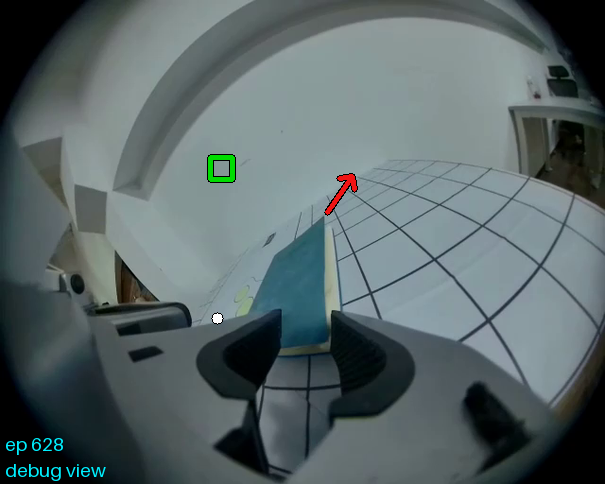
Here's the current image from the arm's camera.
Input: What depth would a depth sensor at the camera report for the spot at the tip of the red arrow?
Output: 48.7cm.
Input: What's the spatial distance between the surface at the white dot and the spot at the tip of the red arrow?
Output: 59.3cm.
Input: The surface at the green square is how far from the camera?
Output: 48.4cm.
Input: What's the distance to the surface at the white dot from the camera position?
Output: 26.6cm.
